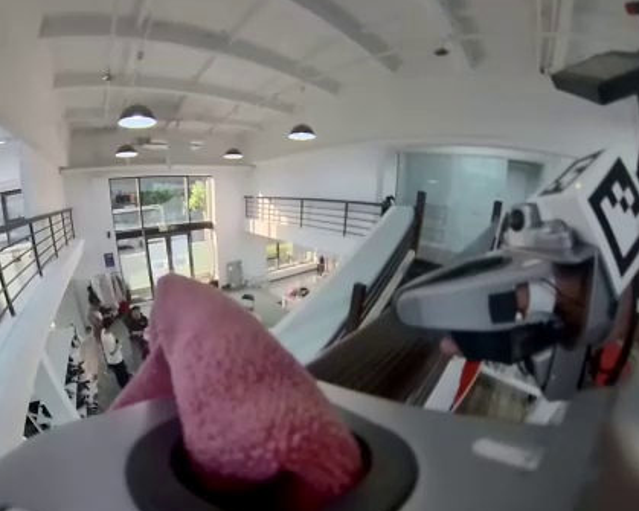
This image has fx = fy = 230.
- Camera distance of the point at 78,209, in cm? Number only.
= 392.9
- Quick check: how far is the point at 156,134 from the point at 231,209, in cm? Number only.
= 358.2
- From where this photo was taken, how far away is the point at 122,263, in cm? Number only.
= 526.2
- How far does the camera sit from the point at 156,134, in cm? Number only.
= 468.5
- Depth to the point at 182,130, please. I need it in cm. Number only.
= 534.9
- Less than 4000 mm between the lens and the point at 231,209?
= No.
